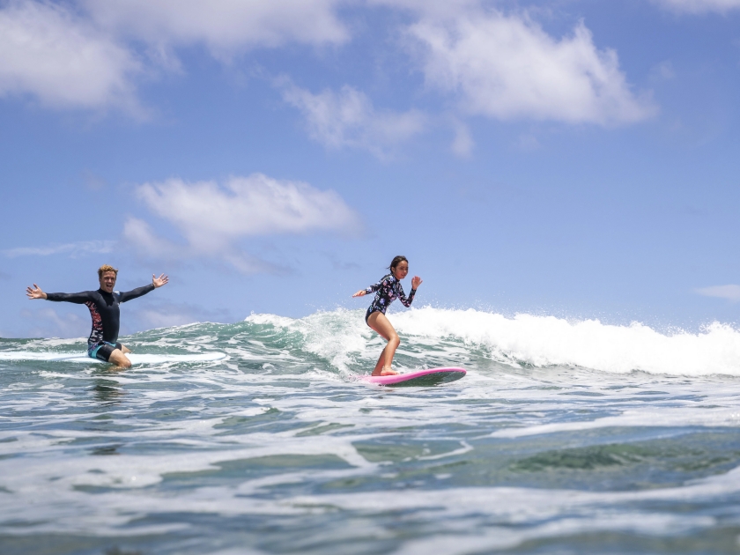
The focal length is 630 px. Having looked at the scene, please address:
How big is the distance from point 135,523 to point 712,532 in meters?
2.29

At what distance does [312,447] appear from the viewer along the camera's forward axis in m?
4.35

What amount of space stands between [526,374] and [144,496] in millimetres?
10890

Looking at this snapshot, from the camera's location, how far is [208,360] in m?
12.7

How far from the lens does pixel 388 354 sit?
10281 millimetres

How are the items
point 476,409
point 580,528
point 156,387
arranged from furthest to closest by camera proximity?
point 156,387, point 476,409, point 580,528

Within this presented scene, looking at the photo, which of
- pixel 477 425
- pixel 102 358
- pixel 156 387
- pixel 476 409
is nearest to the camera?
pixel 477 425

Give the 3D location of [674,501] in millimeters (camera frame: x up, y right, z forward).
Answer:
(-972, 1320, 2740)

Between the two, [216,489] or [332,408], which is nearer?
[216,489]

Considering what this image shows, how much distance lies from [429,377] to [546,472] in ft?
21.3

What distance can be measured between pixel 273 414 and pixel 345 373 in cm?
596

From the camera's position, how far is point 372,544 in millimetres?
2289

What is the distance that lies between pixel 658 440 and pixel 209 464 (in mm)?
2872

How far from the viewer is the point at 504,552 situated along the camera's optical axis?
218cm

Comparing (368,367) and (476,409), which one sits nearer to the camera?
(476,409)

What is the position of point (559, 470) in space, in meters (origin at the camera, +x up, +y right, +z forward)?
(-1.05, 1.03, 3.44)

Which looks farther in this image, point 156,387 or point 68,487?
point 156,387

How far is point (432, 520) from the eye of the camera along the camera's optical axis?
258 centimetres

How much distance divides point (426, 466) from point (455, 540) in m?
1.34

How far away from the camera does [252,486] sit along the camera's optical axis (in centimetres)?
334

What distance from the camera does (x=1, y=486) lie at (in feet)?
11.4

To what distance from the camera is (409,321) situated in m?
18.8

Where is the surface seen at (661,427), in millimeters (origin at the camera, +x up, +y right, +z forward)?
(-1098, 2129, 4621)
